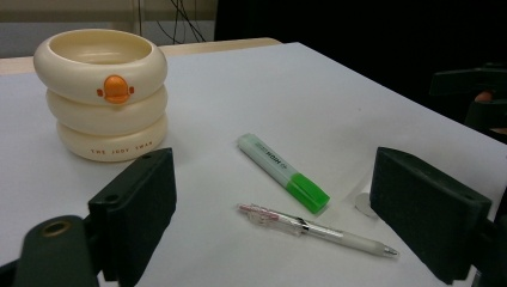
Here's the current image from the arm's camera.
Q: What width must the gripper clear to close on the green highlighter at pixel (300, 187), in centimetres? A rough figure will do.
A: 2
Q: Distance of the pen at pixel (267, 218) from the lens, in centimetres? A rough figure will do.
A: 24
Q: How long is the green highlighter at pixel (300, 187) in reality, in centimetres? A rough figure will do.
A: 12
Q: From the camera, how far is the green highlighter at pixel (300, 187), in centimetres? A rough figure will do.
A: 26
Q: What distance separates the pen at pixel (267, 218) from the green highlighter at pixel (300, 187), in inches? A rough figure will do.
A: 2
